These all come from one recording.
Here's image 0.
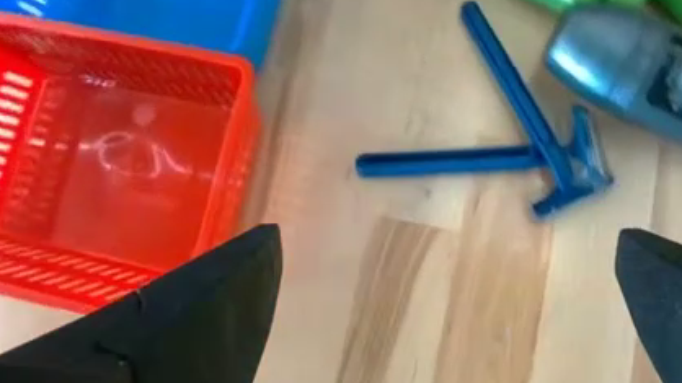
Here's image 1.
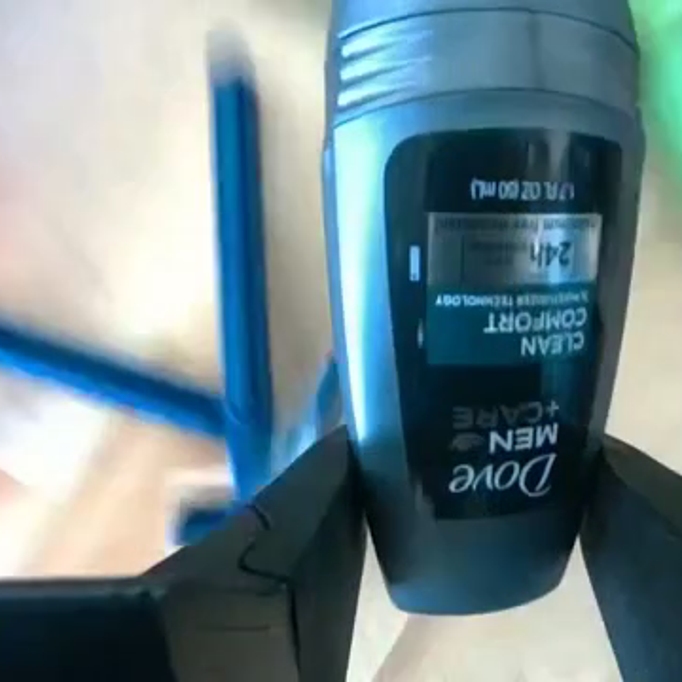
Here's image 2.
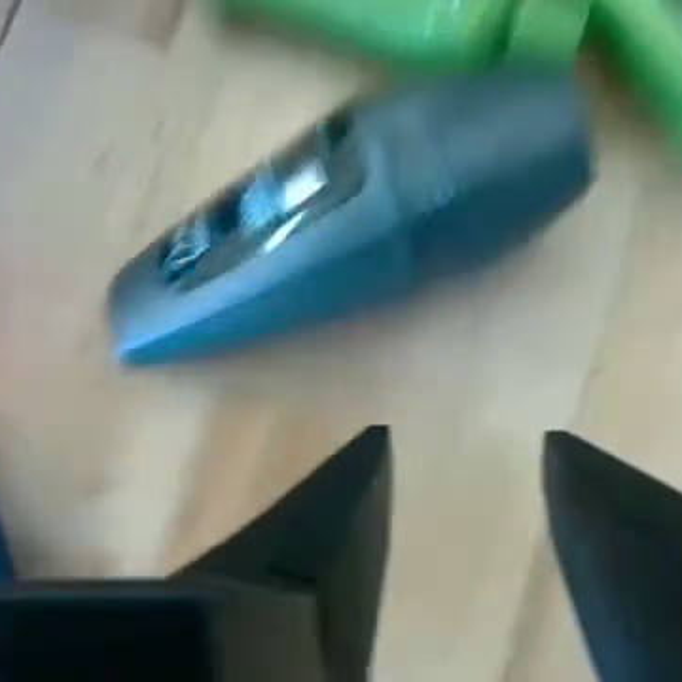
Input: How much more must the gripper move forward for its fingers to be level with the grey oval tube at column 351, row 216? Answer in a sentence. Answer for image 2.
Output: Only counting the approach direction, the grey oval tube at column 351, row 216 is forward of the fingertip plane by 2.3 centimeters.
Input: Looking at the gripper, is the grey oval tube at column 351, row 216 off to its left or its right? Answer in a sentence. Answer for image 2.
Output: With the gripper as reference, the grey oval tube at column 351, row 216 sits to the left.
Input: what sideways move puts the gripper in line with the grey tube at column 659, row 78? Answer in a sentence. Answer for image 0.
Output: The left/right displacement of the grey tube at column 659, row 78 relative to the tool tip is 10.0 centimeters to the right.
